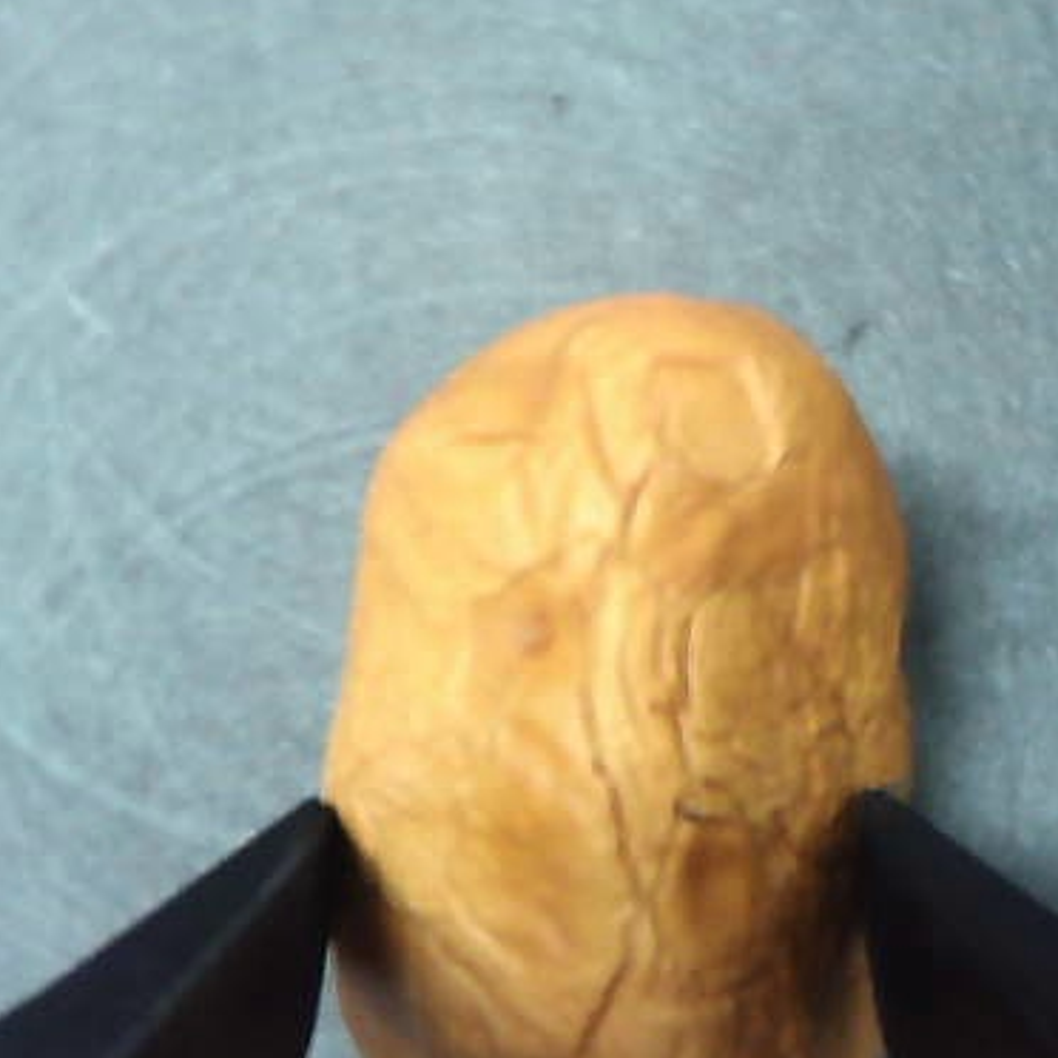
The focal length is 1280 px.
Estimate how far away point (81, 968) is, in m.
0.090
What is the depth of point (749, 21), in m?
0.168
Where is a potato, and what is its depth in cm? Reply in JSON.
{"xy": [621, 692], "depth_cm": 10.4}
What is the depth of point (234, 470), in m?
0.160
